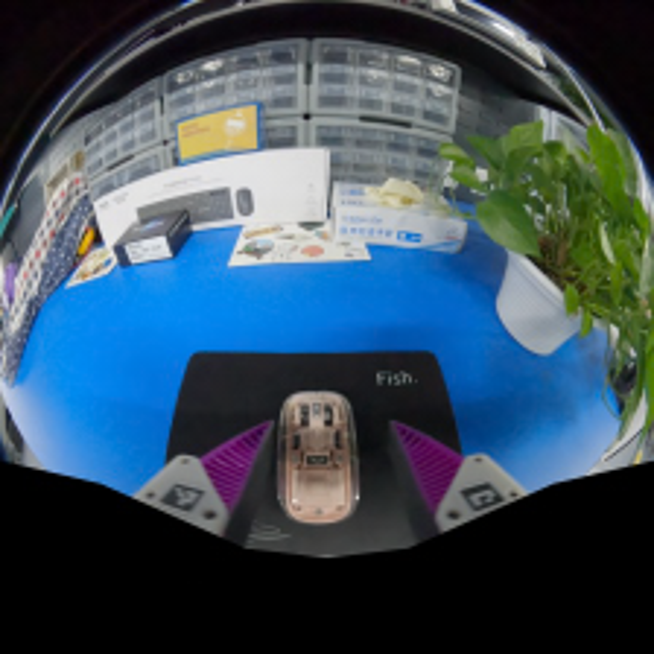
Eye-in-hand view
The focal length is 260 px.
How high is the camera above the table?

21.1 cm.

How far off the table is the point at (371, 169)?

9.2 cm.

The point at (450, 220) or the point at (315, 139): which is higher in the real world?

The point at (315, 139).

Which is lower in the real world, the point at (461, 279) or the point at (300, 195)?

The point at (461, 279).

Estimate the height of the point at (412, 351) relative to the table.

0.0 cm.

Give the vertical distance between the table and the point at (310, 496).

2.7 cm.

